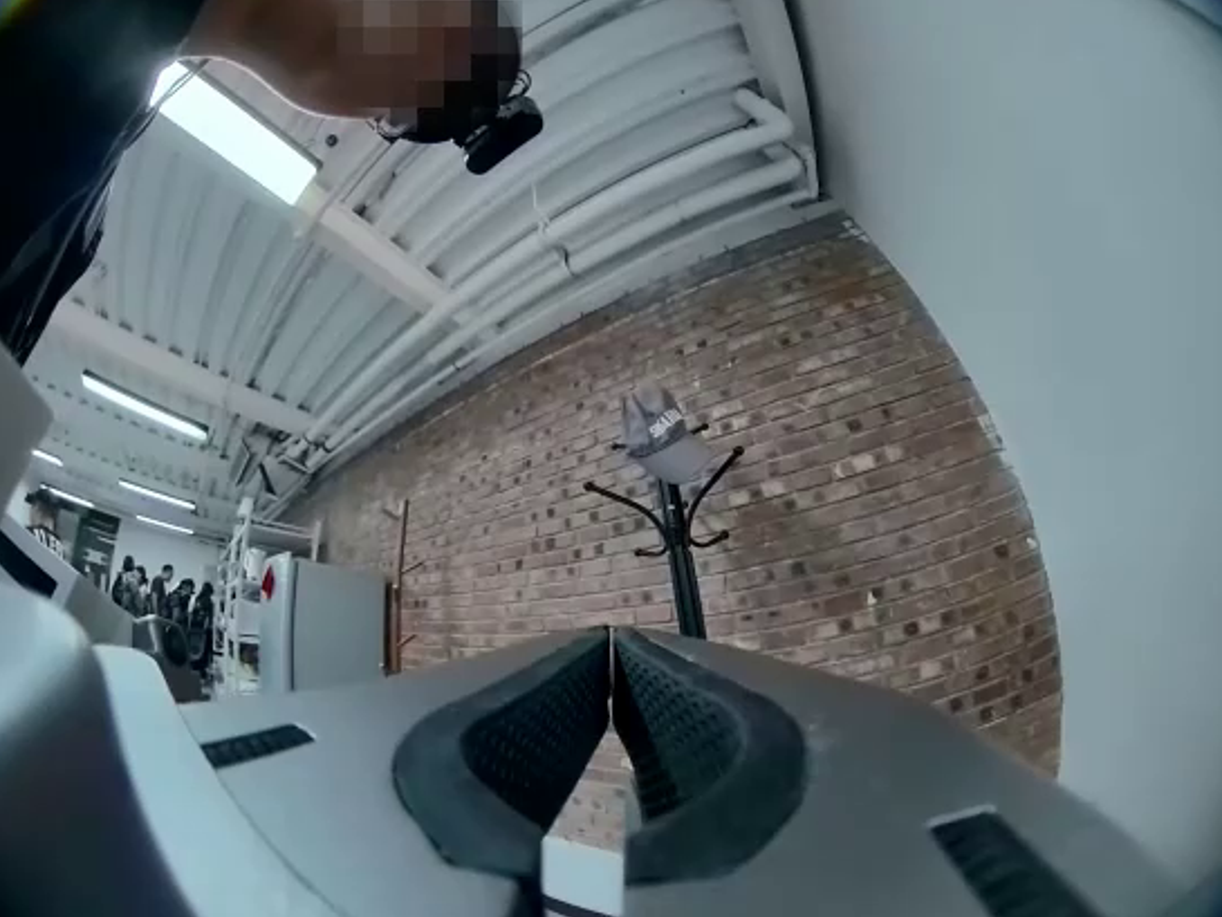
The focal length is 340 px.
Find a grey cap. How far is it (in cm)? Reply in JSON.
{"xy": [660, 440], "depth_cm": 64.6}
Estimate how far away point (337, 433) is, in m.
2.089
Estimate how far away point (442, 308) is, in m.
1.390
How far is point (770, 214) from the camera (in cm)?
125.8
